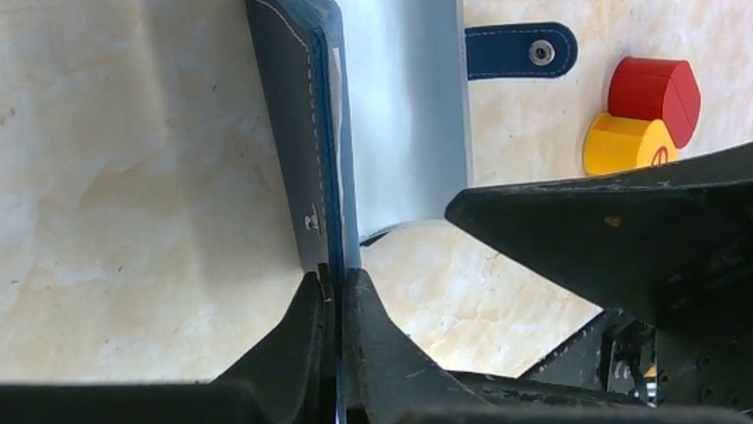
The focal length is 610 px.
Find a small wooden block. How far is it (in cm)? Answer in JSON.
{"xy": [630, 142], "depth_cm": 33.4}
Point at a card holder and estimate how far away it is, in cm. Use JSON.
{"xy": [365, 109], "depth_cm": 19.4}
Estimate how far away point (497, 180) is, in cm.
29.8
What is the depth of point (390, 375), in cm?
8.3
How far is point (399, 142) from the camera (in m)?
0.204
